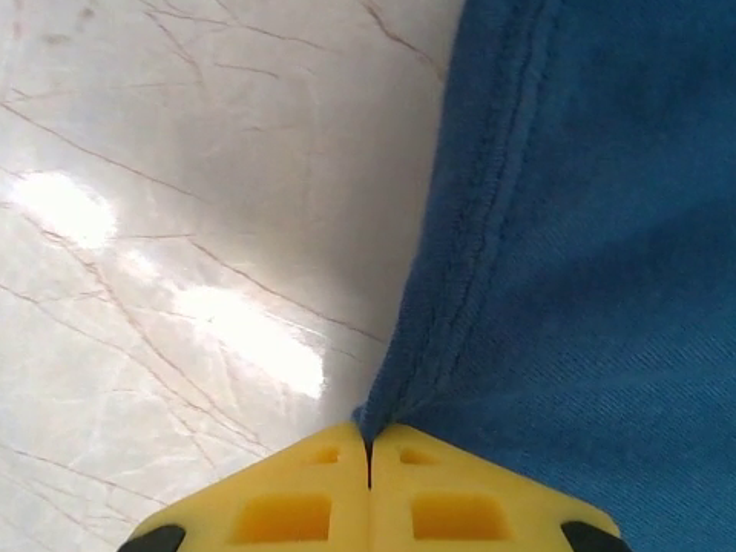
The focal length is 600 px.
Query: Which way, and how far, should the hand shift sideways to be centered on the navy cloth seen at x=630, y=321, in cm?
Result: right by 5.2
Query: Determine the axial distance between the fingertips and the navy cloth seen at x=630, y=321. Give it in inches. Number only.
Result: 1.2
